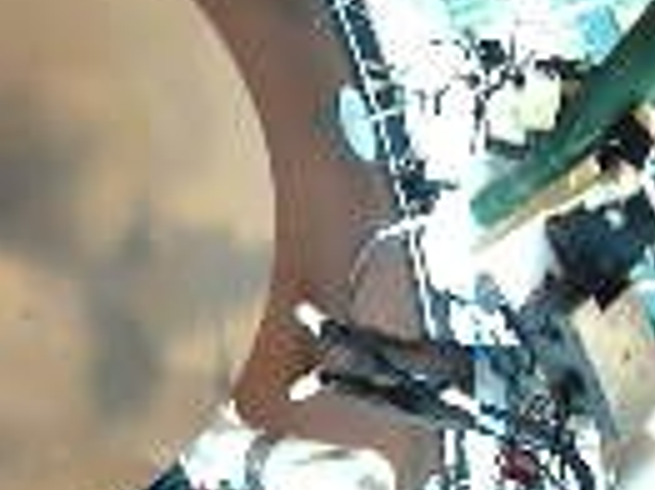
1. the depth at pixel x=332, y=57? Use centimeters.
about 285.7 centimeters
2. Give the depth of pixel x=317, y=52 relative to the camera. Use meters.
about 2.654 meters
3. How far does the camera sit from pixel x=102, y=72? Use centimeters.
about 41.2 centimeters
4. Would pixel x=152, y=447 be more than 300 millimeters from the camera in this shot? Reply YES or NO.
YES
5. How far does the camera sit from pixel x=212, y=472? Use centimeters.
about 52.5 centimeters
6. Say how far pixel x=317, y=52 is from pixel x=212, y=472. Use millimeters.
about 2810 millimeters
